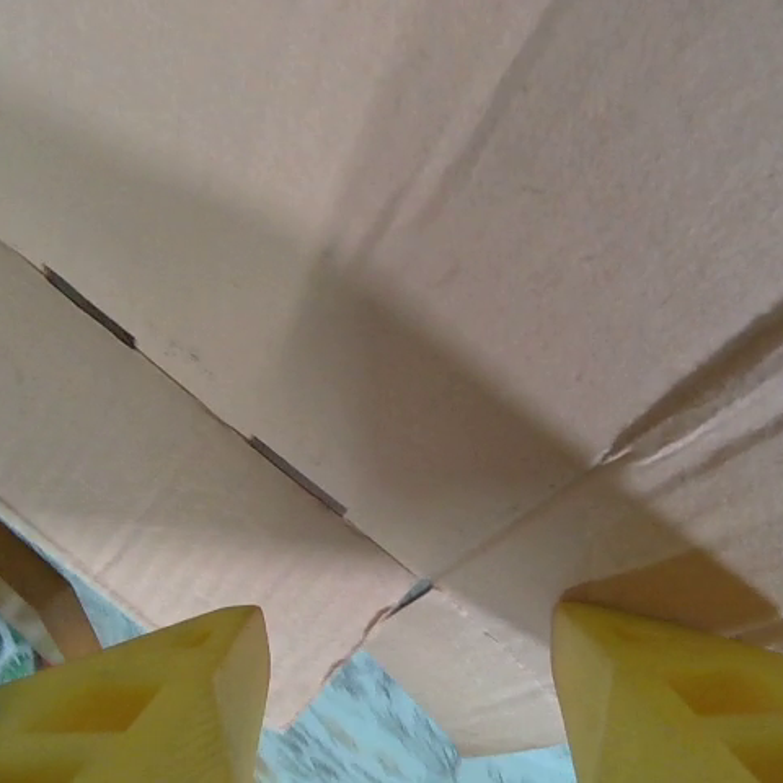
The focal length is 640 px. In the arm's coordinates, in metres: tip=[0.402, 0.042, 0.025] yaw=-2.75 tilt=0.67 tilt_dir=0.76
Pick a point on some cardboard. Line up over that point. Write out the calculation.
Cardboard: pixel (553, 278)
Spot straight below the gripper: (464, 572)
Gap right in the image: about 0.008 m
Gap up in the image: about 0.054 m
Image right, in the arm's axes = (cos(yaw), sin(yaw)) = (cos(-2.75), sin(-2.75)) = (-0.924, -0.382)
Image up, in the arm's axes = (-sin(yaw), cos(yaw)) = (0.382, -0.924)
Move = gap right * image right + gap up * image up = 0.008 * (-0.924, -0.382) + 0.054 * (0.382, -0.924) = (0.013, -0.053) m
Goal = tip + move = (0.402, 0.042) + (0.013, -0.053) = (0.415, -0.011) m
Length of the move = sqrt(0.013^2 + (-0.053)^2) = 0.055 m
Lined up before the move (within 0.02 m)? 0.055 >= 0.02, so no
